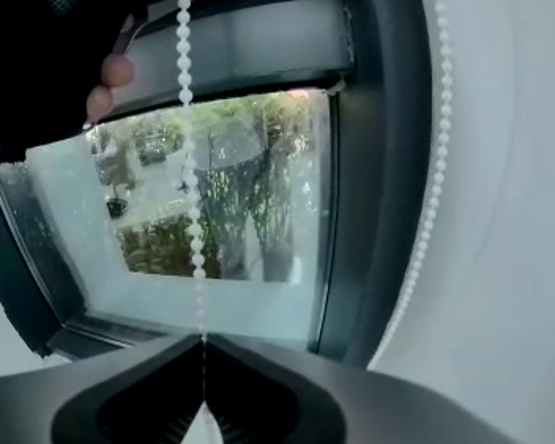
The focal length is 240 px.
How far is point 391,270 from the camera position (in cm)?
19.0

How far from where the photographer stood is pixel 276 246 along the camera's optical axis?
390 millimetres

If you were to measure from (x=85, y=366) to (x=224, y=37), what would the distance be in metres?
0.23

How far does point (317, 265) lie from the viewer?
38.7 centimetres

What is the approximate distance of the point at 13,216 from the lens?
0.35m

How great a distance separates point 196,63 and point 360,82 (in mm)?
136

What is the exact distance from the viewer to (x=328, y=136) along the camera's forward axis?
0.29m

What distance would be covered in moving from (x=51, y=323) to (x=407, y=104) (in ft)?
2.81

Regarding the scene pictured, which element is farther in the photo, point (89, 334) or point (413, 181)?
point (89, 334)

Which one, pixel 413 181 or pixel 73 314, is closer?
pixel 413 181

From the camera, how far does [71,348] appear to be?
43.8cm

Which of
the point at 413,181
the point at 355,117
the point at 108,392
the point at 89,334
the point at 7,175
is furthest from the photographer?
the point at 89,334

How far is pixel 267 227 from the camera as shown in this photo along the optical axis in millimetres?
376

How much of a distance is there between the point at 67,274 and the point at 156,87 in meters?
0.66

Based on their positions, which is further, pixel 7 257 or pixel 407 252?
pixel 7 257

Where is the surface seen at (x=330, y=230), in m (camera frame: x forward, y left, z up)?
(0.338, -0.073, -0.012)

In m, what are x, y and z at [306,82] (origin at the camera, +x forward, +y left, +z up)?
(0.207, -0.032, 0.127)

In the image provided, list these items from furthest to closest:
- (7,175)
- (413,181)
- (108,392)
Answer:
(7,175), (413,181), (108,392)

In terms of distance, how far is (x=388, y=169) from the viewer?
159 mm

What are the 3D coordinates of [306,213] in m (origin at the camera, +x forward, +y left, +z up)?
(0.358, -0.043, 0.013)

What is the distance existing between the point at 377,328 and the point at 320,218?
171 mm

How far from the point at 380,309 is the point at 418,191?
107 millimetres

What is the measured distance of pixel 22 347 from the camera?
34.8cm
